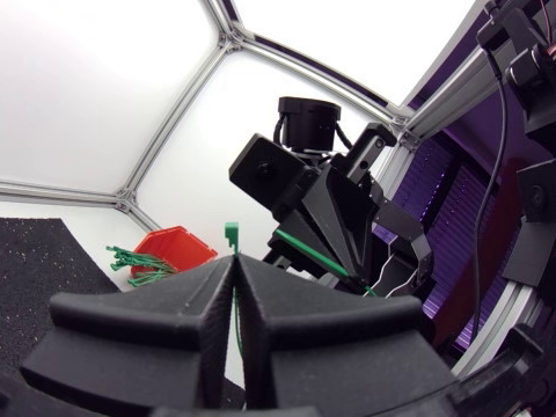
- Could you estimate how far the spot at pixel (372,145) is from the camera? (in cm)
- I'd estimate 17.5 cm.
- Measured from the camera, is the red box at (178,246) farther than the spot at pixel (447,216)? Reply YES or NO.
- NO.
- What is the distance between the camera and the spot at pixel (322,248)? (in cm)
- Looks like 13.6 cm.
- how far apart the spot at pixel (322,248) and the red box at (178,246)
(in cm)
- Around 66.1 cm.
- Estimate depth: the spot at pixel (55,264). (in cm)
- The spot at pixel (55,264) sits about 35.8 cm away.
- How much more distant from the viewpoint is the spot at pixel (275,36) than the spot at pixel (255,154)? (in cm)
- That's about 51.9 cm.
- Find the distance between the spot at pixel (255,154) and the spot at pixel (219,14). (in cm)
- Straight line: 75.6 cm.
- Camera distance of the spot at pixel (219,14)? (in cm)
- It's about 65.8 cm away.
